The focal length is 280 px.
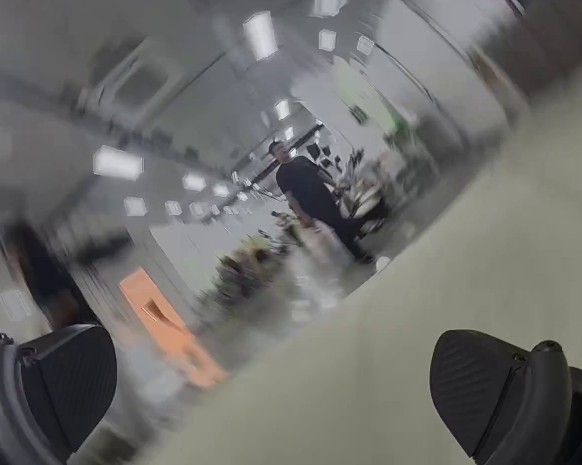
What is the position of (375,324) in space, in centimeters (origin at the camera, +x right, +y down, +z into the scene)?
(22.0, 24.5, 70.2)

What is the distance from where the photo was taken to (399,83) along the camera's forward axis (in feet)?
11.308

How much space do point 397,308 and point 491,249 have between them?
0.280m

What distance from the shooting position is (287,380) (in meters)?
0.716

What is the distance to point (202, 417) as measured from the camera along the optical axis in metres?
0.749

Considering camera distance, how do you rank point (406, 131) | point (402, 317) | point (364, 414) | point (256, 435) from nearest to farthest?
point (364, 414) → point (256, 435) → point (402, 317) → point (406, 131)

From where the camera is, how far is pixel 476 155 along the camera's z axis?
2841 millimetres

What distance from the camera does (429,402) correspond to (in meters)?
0.349

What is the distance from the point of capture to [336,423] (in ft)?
1.438

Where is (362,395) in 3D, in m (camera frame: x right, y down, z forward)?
(0.137, 0.311, 0.473)

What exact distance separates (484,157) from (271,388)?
10.211 ft

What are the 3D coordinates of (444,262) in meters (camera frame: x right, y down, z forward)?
(0.420, 0.093, 0.704)

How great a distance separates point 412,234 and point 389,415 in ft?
7.956

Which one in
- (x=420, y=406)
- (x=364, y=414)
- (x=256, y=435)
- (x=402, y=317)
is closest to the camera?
(x=420, y=406)

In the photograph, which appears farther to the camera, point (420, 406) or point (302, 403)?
point (302, 403)

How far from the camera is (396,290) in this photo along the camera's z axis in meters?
0.793

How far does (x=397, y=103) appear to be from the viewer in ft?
11.640

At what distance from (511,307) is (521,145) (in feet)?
2.714

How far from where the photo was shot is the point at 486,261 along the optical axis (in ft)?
1.802

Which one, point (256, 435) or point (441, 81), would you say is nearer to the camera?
point (256, 435)

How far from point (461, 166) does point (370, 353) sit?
3301mm

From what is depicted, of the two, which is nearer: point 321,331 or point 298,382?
point 298,382

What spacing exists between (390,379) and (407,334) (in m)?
0.128
